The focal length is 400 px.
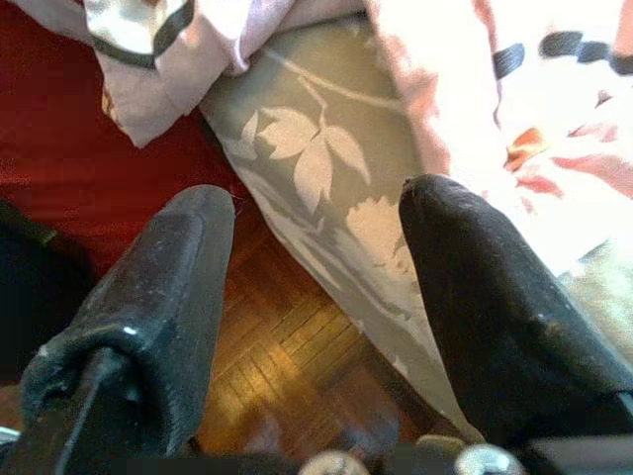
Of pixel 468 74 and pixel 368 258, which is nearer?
pixel 468 74

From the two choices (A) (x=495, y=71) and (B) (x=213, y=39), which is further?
(B) (x=213, y=39)

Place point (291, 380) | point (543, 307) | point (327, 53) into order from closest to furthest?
point (543, 307), point (327, 53), point (291, 380)

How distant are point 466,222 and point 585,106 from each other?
0.130 metres

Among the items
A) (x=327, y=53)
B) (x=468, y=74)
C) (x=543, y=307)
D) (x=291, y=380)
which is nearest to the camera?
(x=543, y=307)

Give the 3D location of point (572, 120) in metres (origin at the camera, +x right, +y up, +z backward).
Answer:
(0.104, 0.047, -0.159)

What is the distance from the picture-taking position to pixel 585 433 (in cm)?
5.7

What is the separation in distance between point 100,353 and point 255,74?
0.712 feet

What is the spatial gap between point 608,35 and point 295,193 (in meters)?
0.164

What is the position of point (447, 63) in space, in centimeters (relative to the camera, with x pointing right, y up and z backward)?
(5.1, 6.7, -15.3)

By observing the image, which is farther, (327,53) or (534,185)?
(327,53)

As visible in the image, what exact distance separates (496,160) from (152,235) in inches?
5.54

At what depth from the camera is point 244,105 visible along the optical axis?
24.9 centimetres

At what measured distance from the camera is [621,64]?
15.8cm

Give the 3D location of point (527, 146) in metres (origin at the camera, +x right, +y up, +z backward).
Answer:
(0.088, 0.036, -0.162)

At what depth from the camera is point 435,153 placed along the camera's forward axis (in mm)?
159

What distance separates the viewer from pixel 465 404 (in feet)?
0.238

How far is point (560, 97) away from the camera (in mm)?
163

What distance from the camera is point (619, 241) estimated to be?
151 millimetres

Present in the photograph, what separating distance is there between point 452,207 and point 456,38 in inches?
4.28

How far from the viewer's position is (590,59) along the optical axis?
0.528ft

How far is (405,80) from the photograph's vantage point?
15.7cm

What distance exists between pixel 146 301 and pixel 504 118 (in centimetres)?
16.0
